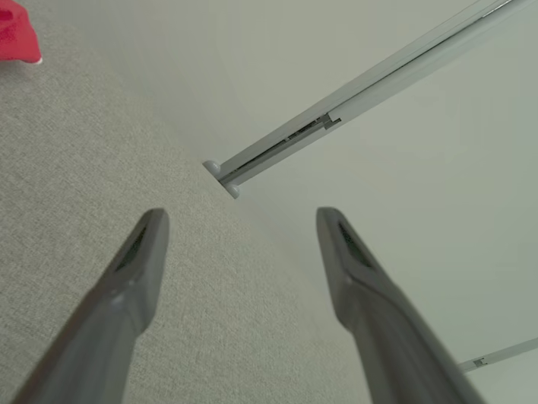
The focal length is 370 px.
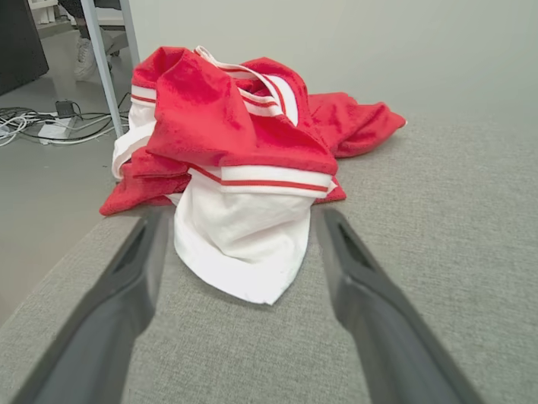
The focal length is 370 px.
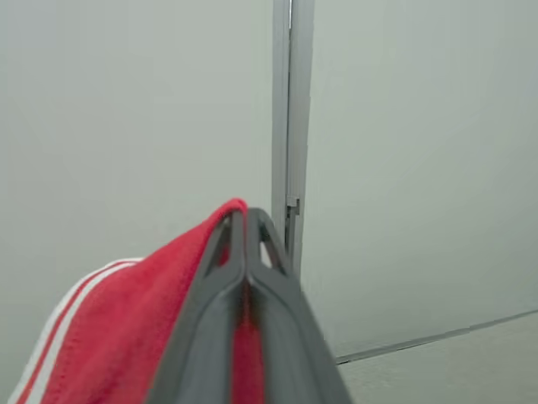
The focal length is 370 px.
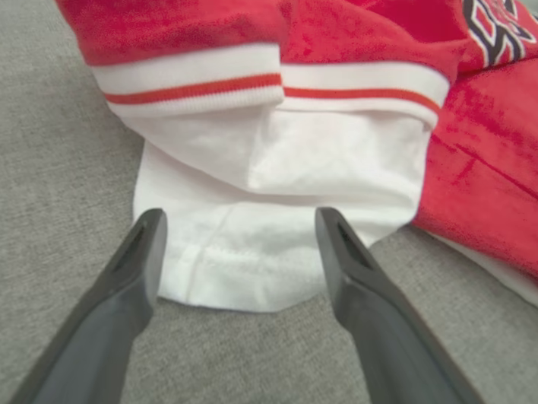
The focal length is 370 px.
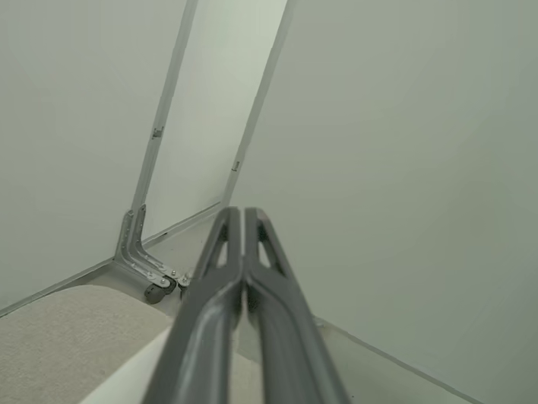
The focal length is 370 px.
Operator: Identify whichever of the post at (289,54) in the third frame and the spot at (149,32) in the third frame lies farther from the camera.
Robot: the post at (289,54) in the third frame
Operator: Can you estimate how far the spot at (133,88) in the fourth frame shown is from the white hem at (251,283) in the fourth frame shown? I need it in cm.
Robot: 7 cm
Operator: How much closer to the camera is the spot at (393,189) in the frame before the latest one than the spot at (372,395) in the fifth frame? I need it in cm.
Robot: 98 cm
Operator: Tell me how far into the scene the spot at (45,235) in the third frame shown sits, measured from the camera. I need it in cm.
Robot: 61 cm
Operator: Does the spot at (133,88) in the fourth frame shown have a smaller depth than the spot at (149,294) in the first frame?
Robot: nope
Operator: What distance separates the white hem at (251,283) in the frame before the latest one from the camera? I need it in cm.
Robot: 12 cm
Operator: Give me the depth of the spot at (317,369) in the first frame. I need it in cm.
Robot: 41 cm
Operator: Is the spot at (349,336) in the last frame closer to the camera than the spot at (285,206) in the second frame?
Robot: nope
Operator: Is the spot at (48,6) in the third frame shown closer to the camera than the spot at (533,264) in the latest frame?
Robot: yep
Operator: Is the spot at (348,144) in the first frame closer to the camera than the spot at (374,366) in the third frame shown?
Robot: nope
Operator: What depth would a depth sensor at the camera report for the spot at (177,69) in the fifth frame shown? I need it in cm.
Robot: 110 cm
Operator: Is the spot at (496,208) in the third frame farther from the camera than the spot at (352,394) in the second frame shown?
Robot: yep
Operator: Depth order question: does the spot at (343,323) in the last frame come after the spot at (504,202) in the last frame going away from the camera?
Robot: yep
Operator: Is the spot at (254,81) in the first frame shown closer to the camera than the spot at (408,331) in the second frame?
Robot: nope
